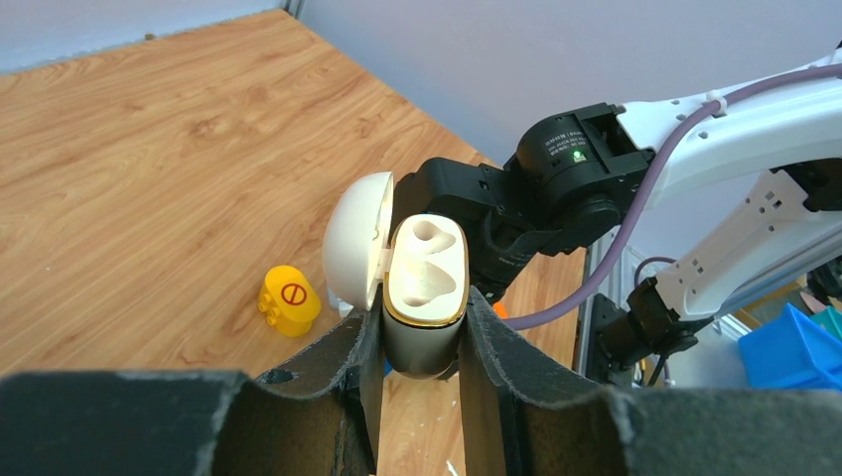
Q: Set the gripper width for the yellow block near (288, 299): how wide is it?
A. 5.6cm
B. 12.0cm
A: A.
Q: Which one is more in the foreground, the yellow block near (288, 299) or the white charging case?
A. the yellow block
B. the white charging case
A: B.
